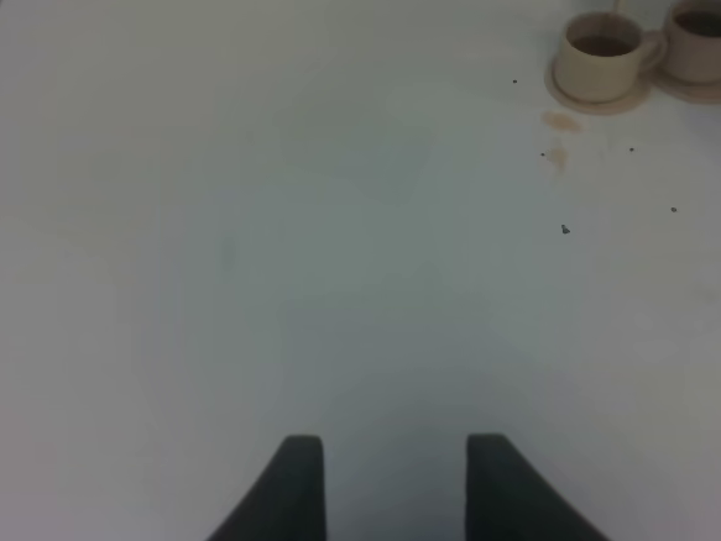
distance between the spot at 156,497 and the spot at 68,285 (millimetres) = 147
3D dist the spot at 176,455 to the spot at 379,124 (millimetres) = 257
the spot at 145,252–the spot at 521,247 distance (millimetres) = 224
lens-to-spot at 145,252 distance (millimetres) = 455
the spot at 379,124 vs the spot at 68,285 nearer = spot at 68,285
which nearer the spot at 521,247 vs the spot at 156,497 = spot at 156,497
the spot at 176,455 z distance from camera (millimetres) = 375
the spot at 345,261 distance from lens (millimetres) = 441
